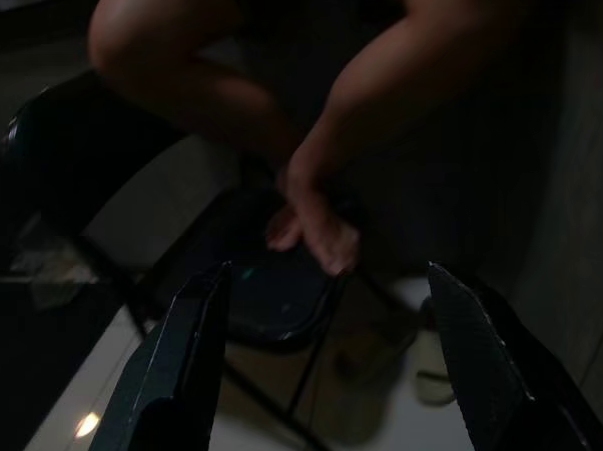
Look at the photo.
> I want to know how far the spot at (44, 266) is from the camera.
about 48.4 inches
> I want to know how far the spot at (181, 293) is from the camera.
about 3.5 inches
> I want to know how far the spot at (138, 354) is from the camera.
about 2.9 inches
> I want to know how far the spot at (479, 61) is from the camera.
about 16.3 inches
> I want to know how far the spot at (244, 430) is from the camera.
about 33.8 inches
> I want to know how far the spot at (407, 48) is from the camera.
about 16.6 inches
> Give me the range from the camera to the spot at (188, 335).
about 3.0 inches
